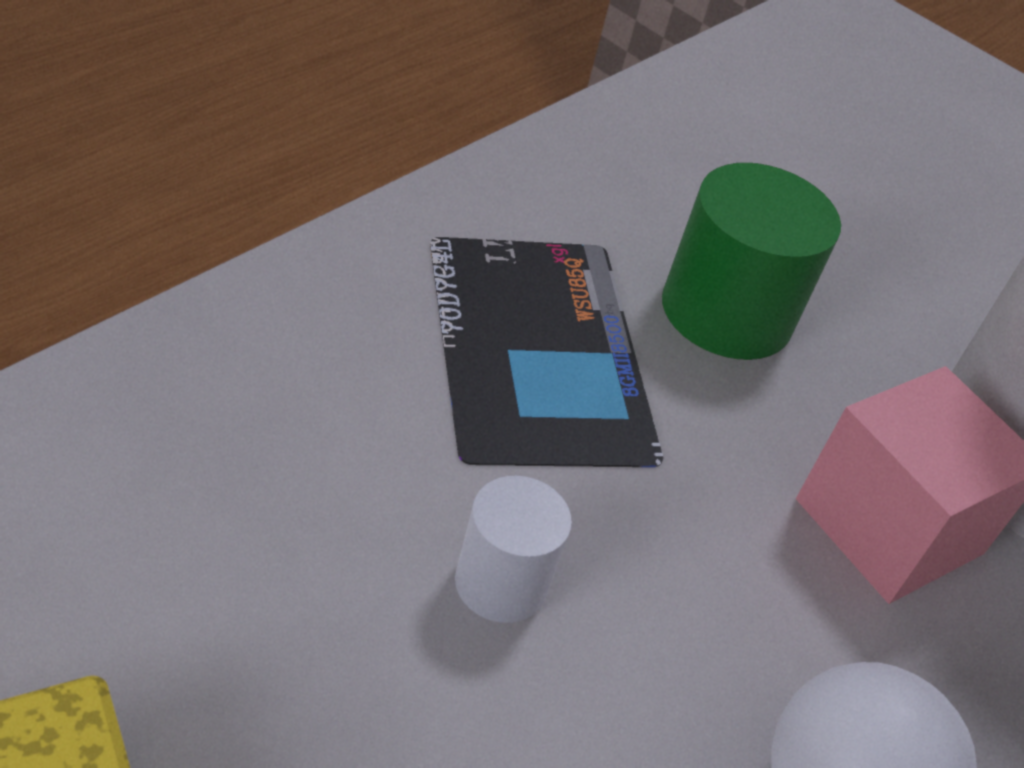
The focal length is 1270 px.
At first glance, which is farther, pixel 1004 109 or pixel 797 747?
pixel 1004 109

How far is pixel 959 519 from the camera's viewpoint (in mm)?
291

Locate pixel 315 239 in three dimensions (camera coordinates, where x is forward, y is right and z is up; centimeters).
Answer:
(36.4, -5.6, 4.1)

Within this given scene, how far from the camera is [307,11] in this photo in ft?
6.898

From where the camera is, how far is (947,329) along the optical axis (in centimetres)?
38.8

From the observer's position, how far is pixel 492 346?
34.6 centimetres

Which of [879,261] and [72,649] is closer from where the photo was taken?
[72,649]

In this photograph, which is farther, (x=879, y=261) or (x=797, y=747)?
(x=879, y=261)

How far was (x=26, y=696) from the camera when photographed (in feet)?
0.751

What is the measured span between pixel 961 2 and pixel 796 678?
8.417 ft

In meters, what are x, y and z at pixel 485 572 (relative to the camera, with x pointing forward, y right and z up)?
(0.276, -0.006, -0.041)

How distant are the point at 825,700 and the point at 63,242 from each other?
1537mm

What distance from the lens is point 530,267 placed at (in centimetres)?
37.1

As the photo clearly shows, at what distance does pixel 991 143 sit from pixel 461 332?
238 millimetres

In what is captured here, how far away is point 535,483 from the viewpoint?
0.283 m

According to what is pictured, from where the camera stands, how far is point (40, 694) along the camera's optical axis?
0.229 metres

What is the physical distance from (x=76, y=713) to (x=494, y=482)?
98 millimetres

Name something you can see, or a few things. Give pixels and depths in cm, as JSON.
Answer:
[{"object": "card", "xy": [540, 356], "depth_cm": 34.7}, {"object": "block", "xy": [916, 482], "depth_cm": 29.1}]
